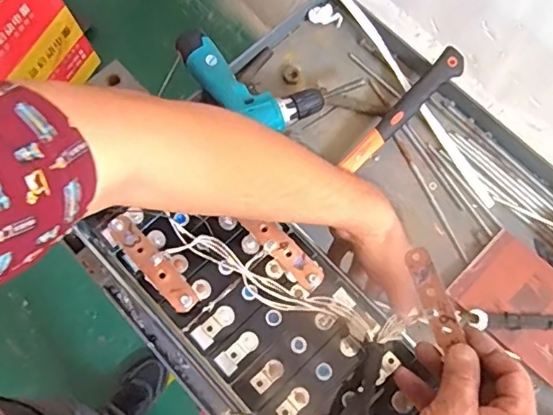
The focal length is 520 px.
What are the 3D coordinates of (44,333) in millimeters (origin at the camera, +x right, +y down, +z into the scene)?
(-629, 342, 1394)

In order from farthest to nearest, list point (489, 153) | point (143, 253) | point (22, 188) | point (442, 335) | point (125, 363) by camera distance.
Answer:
point (125, 363), point (489, 153), point (143, 253), point (442, 335), point (22, 188)

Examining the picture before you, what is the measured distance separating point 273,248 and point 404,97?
17.63 inches

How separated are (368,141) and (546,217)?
29.0 centimetres

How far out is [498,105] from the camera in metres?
1.391

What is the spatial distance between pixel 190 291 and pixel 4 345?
3.890 feet

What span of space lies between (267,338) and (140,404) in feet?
3.055

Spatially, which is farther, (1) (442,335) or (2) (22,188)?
(1) (442,335)

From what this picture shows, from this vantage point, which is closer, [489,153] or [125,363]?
[489,153]

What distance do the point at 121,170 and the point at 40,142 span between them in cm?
5.5

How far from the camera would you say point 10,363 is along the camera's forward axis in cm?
138.6

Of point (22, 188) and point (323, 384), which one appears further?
point (323, 384)

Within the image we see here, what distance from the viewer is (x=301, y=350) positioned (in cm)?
45.5

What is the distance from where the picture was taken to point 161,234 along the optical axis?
0.477 m

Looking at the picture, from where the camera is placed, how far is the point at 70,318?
1.381 m

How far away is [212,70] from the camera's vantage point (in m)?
0.770

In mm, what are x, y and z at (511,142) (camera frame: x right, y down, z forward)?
(375, -103, 850)

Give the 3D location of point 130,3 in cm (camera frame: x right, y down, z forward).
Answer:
(-48.5, -67.6, 171.8)

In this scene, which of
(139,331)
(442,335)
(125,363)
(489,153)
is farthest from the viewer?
(125,363)

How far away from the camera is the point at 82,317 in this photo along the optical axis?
1.376 meters

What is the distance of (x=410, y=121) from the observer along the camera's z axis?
0.832 m

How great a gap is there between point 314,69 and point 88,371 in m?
0.992

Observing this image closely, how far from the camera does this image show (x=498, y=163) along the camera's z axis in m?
0.830
